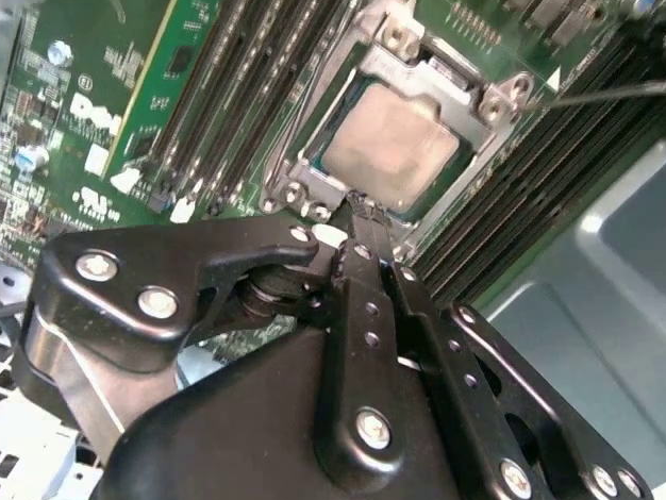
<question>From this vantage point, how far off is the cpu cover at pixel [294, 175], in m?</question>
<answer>About 0.170m.</answer>
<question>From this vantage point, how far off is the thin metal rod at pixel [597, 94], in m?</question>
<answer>About 0.148m.</answer>
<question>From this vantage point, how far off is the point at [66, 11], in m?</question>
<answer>About 0.143m.</answer>
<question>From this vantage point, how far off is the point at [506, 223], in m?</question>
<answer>About 0.187m.</answer>
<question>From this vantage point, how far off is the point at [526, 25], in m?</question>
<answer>About 0.148m.</answer>
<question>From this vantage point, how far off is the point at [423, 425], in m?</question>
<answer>About 0.077m.</answer>
